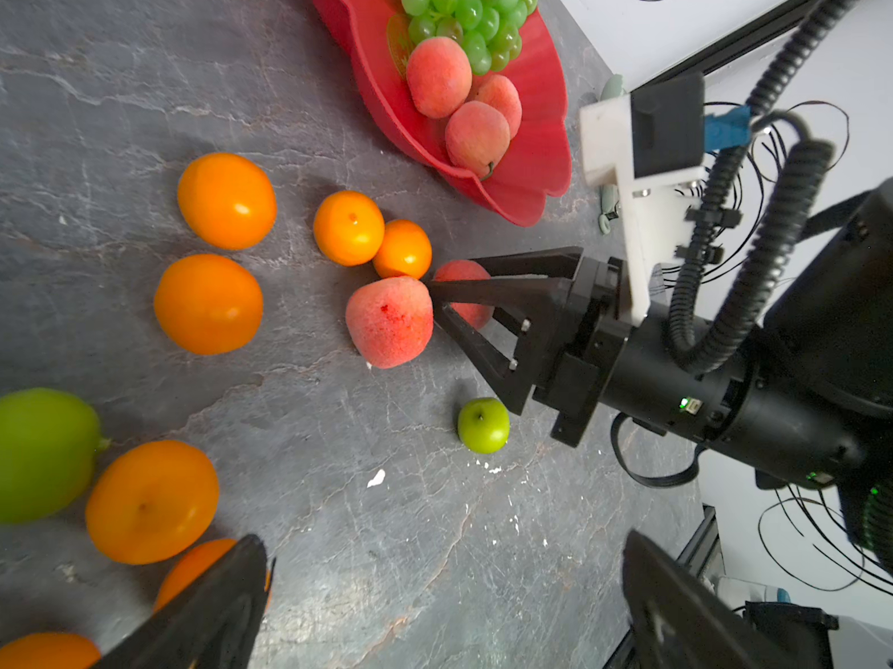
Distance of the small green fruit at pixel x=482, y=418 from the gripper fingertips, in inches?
5.1 in.
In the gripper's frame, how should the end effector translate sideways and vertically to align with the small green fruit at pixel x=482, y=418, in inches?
Right by 0.8 in; down by 2.2 in.
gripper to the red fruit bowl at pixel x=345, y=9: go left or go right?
Left.
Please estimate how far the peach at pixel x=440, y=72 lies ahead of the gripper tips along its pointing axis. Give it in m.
0.210 m.
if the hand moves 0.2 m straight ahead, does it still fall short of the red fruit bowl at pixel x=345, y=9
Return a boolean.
False
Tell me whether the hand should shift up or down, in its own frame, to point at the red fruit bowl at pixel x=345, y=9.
Up.
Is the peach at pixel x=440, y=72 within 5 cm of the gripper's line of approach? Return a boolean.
False
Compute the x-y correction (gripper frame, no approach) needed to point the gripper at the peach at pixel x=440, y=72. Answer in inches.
Left by 0.1 in; up by 4.5 in.
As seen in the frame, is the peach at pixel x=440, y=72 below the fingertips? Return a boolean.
False.
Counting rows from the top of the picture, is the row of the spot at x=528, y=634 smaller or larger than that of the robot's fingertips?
Larger.
